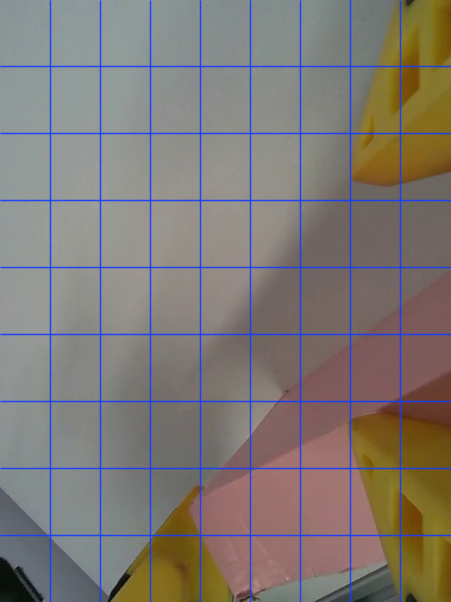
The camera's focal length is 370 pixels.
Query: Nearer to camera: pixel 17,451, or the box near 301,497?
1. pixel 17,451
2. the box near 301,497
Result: 2.
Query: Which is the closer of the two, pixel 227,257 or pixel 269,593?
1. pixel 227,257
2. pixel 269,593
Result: 1.
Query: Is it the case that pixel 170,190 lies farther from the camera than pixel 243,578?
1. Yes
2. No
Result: 1.
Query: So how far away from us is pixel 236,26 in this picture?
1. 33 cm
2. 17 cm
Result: 2.
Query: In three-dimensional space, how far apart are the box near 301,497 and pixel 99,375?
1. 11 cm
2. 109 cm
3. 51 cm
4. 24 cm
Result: 4.
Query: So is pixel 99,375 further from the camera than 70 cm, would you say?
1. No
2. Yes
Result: 1.
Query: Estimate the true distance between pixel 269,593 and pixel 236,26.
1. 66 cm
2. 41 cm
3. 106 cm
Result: 2.
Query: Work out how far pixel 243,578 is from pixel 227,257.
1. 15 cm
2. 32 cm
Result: 1.
